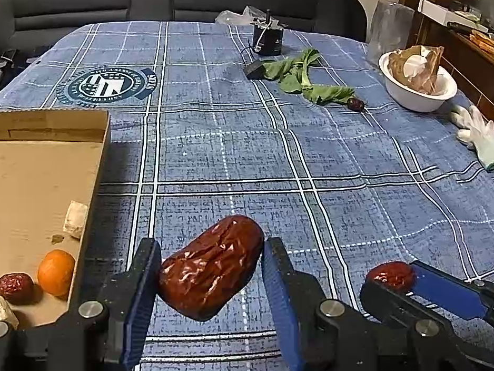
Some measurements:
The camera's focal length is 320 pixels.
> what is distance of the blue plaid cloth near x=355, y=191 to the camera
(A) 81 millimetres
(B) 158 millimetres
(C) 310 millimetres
C
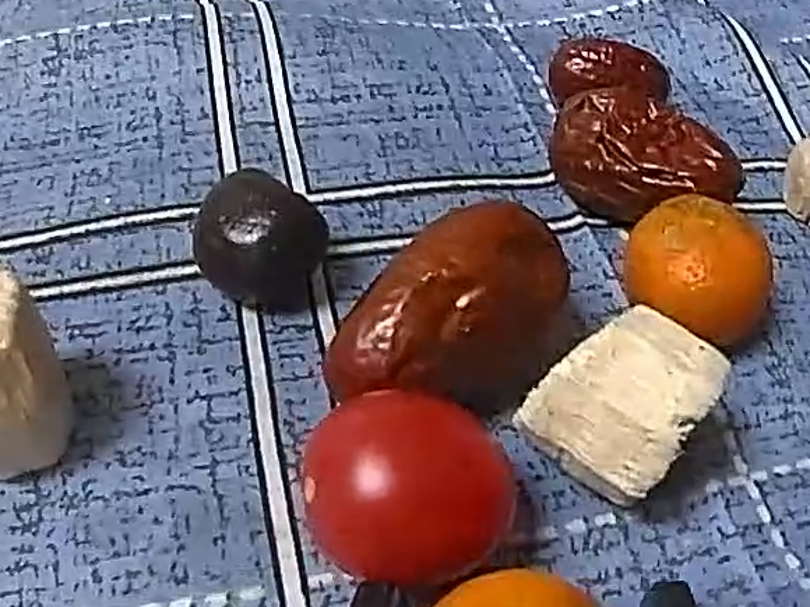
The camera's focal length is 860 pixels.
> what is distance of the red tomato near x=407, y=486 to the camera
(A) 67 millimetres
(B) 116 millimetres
B
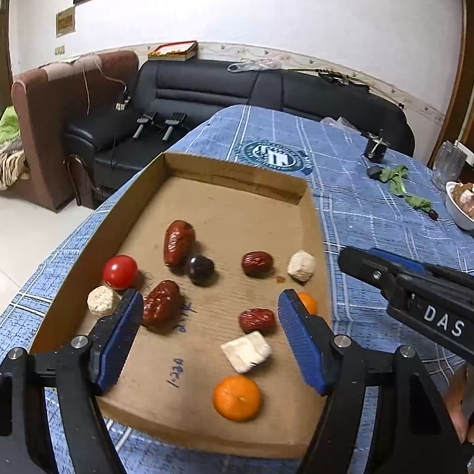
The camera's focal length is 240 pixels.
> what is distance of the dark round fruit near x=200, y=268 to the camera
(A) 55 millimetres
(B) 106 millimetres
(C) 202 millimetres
C
